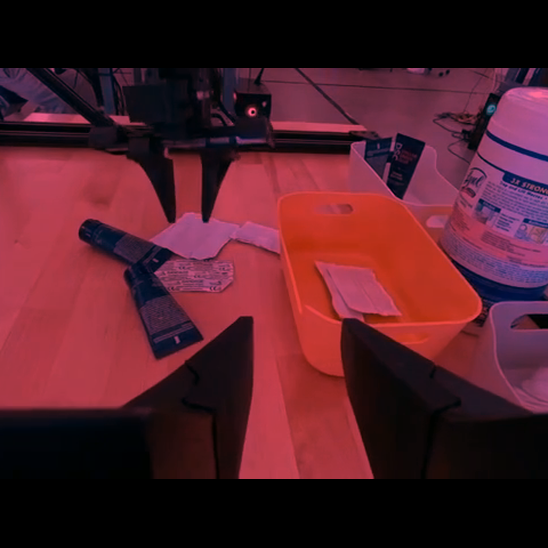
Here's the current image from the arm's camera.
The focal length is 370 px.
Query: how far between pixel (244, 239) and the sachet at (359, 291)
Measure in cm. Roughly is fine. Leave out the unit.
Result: 16
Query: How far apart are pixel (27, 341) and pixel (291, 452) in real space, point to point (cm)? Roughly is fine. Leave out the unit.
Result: 24
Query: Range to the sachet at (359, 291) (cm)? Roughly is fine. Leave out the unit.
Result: 39
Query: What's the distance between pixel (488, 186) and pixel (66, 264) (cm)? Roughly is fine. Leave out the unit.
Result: 42
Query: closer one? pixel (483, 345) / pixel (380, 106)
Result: pixel (483, 345)
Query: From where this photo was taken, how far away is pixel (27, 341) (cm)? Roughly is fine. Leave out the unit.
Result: 32
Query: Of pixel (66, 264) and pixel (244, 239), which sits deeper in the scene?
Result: pixel (244, 239)
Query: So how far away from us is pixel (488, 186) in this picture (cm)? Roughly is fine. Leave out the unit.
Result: 31
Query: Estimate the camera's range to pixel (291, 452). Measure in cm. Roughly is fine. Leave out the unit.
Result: 27
